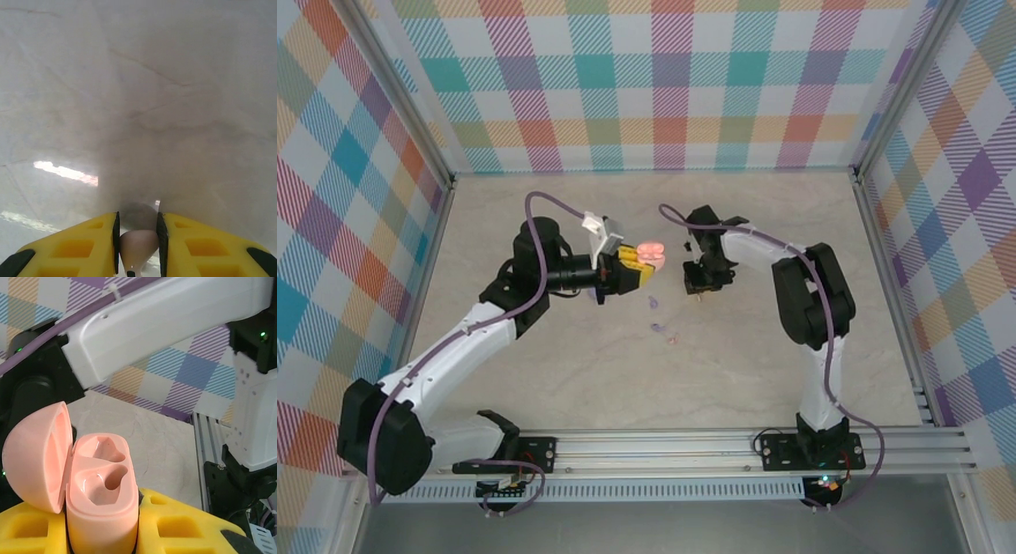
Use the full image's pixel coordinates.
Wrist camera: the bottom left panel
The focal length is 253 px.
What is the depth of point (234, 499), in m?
0.45
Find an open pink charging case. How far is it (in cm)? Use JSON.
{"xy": [99, 495], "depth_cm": 7.4}
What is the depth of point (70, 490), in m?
0.07
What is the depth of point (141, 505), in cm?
7.2
